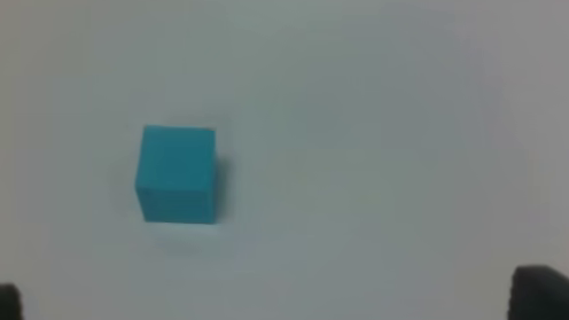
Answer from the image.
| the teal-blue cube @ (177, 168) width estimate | 42 mm |
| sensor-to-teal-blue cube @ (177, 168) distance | 377 mm |
